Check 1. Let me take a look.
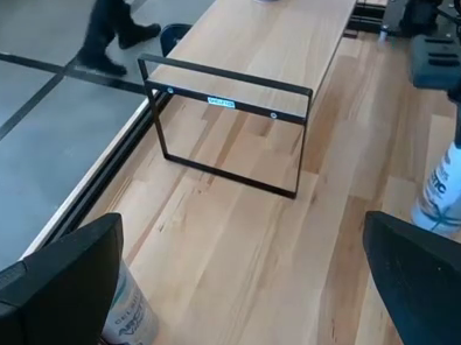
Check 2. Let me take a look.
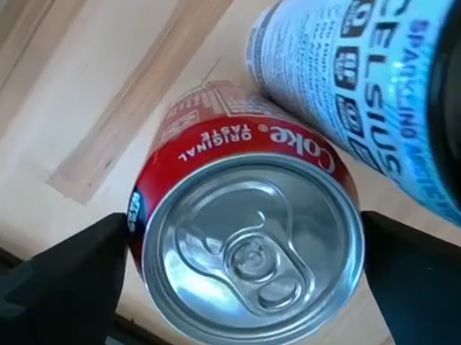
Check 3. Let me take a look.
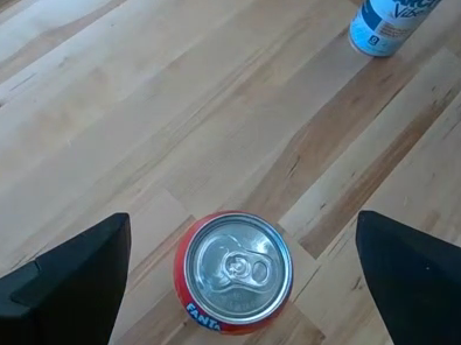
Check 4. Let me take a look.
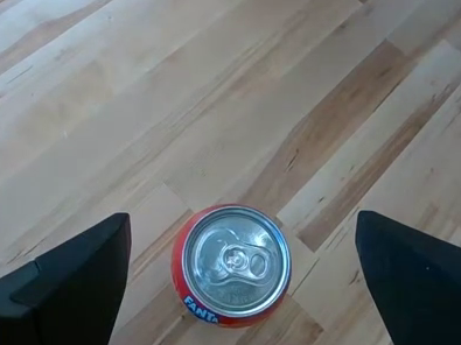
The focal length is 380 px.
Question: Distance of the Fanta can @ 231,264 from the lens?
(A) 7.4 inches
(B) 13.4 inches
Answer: (A) 7.4 inches

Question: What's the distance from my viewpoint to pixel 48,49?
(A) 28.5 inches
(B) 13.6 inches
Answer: (B) 13.6 inches

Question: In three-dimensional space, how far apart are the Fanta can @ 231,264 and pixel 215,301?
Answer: 0.8 inches

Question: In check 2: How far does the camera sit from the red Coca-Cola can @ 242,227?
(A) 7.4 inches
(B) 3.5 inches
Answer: (B) 3.5 inches

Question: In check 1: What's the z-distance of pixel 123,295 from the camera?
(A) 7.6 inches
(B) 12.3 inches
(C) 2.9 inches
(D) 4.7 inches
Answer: (B) 12.3 inches

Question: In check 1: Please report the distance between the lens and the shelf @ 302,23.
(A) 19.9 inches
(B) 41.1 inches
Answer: (A) 19.9 inches

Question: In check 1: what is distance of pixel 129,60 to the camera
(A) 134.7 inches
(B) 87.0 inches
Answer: (B) 87.0 inches

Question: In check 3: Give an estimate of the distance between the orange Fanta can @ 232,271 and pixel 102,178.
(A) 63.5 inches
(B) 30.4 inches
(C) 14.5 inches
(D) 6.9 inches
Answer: (D) 6.9 inches

